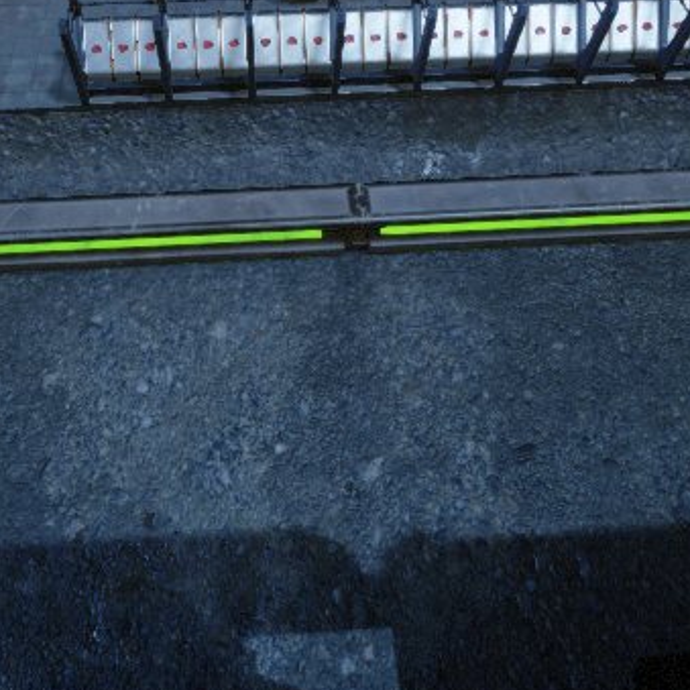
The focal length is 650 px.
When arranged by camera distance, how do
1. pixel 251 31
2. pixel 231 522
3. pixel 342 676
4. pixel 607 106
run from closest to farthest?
pixel 342 676
pixel 231 522
pixel 251 31
pixel 607 106

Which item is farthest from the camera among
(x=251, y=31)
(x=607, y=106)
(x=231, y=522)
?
(x=607, y=106)

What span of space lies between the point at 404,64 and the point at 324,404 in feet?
16.6

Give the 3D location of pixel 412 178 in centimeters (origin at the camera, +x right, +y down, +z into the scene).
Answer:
(97, -255, 986)

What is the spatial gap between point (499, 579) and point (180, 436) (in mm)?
3949

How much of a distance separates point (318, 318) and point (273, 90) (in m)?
3.43

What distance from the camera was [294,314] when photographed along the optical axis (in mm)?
8803

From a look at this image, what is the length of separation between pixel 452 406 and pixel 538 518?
157cm

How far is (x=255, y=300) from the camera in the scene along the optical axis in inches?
348

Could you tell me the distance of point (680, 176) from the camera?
9574mm

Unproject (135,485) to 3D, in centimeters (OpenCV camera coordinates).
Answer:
(-249, 163, 755)

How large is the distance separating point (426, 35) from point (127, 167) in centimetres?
464

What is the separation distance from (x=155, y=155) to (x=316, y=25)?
300 cm

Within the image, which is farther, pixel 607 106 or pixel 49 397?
pixel 607 106

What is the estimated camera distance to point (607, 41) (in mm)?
9663

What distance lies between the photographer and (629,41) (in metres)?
9.71

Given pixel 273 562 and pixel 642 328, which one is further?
pixel 642 328

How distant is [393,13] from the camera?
914cm

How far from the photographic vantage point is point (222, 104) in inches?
360

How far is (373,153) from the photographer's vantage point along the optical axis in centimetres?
977

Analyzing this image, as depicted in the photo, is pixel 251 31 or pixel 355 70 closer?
pixel 251 31

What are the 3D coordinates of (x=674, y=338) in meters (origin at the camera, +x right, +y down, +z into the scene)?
(4.29, -0.13, 9.20)

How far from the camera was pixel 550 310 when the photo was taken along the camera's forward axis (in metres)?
9.22
